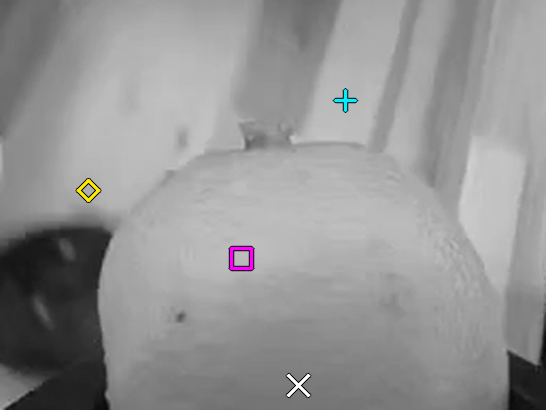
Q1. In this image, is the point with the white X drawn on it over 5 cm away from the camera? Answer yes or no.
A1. yes

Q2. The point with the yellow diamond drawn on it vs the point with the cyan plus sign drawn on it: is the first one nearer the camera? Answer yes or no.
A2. yes

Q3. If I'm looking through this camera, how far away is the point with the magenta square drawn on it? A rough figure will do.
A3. 8 cm

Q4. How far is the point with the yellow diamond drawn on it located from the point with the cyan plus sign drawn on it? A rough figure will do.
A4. 14 cm

